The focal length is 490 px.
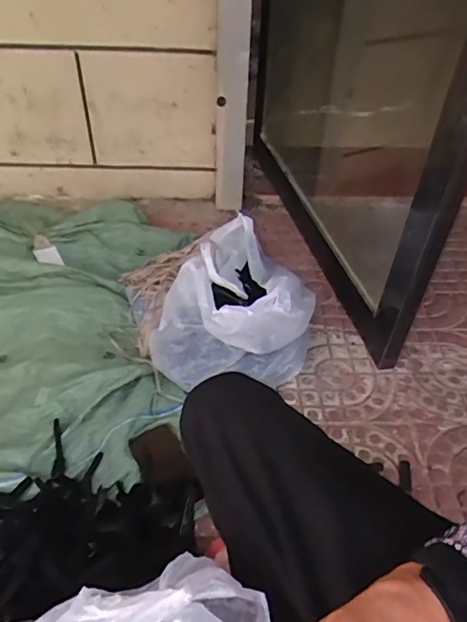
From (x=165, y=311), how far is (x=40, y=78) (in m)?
0.711

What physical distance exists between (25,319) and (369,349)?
752mm

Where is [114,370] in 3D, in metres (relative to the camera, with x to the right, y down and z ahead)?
(-0.239, 0.120, 0.988)

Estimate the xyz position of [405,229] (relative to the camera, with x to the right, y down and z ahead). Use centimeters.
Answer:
(35.8, -16.8, 102.0)

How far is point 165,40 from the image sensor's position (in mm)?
1156

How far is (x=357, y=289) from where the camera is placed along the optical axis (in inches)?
41.01

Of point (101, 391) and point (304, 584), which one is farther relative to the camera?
point (101, 391)

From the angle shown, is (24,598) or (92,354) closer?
(24,598)

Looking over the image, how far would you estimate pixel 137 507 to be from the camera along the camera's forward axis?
0.765 meters

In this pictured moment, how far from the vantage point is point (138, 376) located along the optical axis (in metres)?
0.987

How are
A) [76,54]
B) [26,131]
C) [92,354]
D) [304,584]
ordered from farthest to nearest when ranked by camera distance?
1. [26,131]
2. [76,54]
3. [92,354]
4. [304,584]

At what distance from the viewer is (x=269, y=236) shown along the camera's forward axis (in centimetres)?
143.2

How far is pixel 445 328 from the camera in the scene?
121.7cm

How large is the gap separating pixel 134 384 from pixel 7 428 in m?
0.246

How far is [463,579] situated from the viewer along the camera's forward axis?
28.1 centimetres

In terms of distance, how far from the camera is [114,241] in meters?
1.253

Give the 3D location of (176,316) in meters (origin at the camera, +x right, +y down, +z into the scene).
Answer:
(-0.114, 0.012, 0.982)

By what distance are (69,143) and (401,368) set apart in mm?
1049

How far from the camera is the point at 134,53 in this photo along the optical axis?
1.188 m

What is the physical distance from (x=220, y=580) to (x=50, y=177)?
1.208m

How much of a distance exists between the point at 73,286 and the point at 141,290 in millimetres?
164

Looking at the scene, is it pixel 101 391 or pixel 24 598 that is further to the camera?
pixel 101 391

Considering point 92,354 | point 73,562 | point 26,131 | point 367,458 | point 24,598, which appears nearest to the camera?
point 24,598
